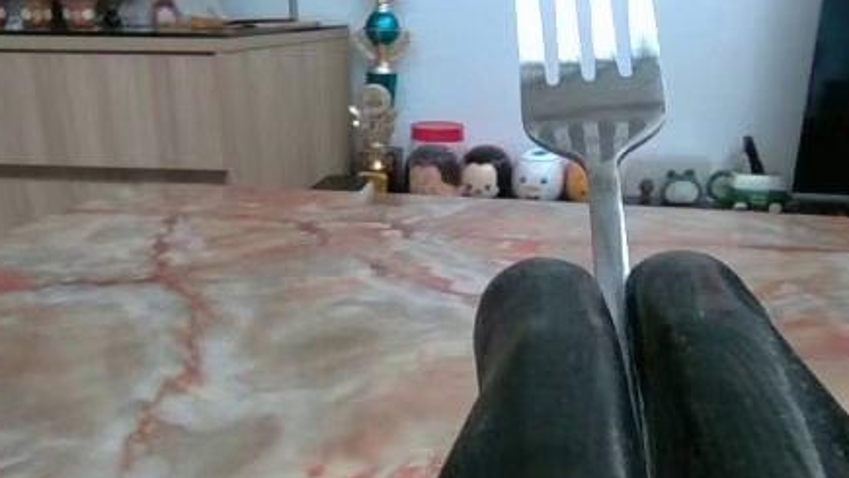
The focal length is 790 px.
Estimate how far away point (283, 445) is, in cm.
39.7
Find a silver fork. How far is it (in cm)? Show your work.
Location: (592, 121)
Opposite edges: (524, 117), (664, 103)
Apparent size = √((664 − 524)² + (117 − 103)²) = 141 px
True size ≈ 2.2 cm
Depth = focal length × true size ÷ apparent size = 790 × 2.2 ÷ 141 = 12.3 cm
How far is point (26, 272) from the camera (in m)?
0.64
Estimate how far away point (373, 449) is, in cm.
39.5
